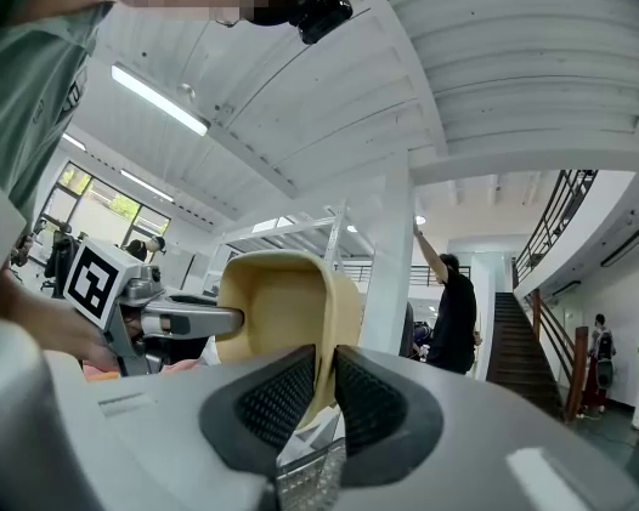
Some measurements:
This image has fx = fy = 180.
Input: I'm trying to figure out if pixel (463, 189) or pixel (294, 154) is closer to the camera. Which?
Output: pixel (294, 154)
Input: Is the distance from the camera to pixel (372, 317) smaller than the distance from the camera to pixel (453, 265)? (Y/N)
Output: Y
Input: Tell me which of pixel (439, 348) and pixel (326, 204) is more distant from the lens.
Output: pixel (326, 204)
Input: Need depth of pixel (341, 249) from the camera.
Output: 1.50 meters
